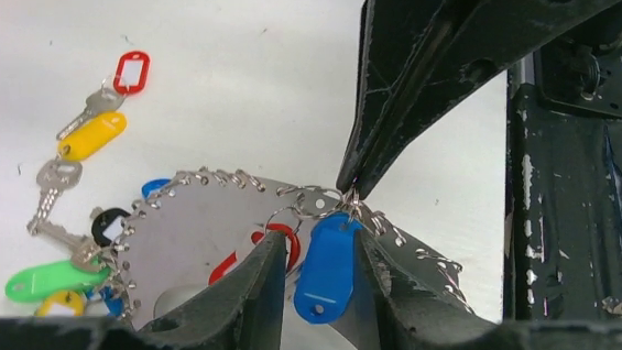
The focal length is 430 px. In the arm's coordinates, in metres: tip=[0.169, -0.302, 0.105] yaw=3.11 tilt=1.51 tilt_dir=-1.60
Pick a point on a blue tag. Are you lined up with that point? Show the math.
Blue tag: at (324, 287)
Spot straight below the gripper: (316, 266)
Error right in the image ≈ 0.003 m
Error up in the image ≈ -0.008 m
Image right, in the arm's axes = (cos(yaw), sin(yaw)) = (cos(3.11), sin(3.11)) = (-1.000, 0.032)
Image up, in the arm's axes = (-sin(yaw), cos(yaw)) = (-0.032, -1.000)
Move = error right * image right + error up * image up = 0.003 * (-1.000, 0.032) + (-0.008) * (-0.032, -1.000) = (-0.003, 0.008) m
New position = tip + move = (0.169, -0.302) + (-0.003, 0.008) = (0.166, -0.294) m
Distance to move = sqrt((-0.003)^2 + 0.008^2) = 0.009 m
Lined up (within 0.02 m)? 0.009 < 0.02, so yes
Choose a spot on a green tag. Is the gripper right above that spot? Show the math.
Green tag: at (35, 283)
Spot straight below the gripper: (316, 266)
Error right in the image ≈ -0.145 m
Error up in the image ≈ 0.017 m (measured in the arm's xy plane; from this camera angle, the point appears below the landing spot)
Image right, in the arm's axes = (cos(yaw), sin(yaw)) = (cos(3.11), sin(3.11)) = (-1.000, 0.032)
Image up, in the arm's axes = (-sin(yaw), cos(yaw)) = (-0.032, -1.000)
Move = error right * image right + error up * image up = -0.145 * (-1.000, 0.032) + 0.017 * (-0.032, -1.000) = (0.144, -0.022) m
New position = tip + move = (0.169, -0.302) + (0.144, -0.022) = (0.313, -0.324) m
Distance to move = sqrt(0.144^2 + (-0.022)^2) = 0.146 m
Lined up (within 0.02 m)? 0.146 >= 0.02, so no
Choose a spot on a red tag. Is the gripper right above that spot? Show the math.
Red tag: at (133, 65)
Spot straight below the gripper: (316, 266)
Error right in the image ≈ -0.139 m
Error up in the image ≈ 0.195 m
Image right, in the arm's axes = (cos(yaw), sin(yaw)) = (cos(3.11), sin(3.11)) = (-1.000, 0.032)
Image up, in the arm's axes = (-sin(yaw), cos(yaw)) = (-0.032, -1.000)
Move = error right * image right + error up * image up = -0.139 * (-1.000, 0.032) + 0.195 * (-0.032, -1.000) = (0.133, -0.199) m
New position = tip + move = (0.169, -0.302) + (0.133, -0.199) = (0.302, -0.501) m
Distance to move = sqrt(0.133^2 + (-0.199)^2) = 0.239 m
Lined up (within 0.02 m)? 0.239 >= 0.02, so no
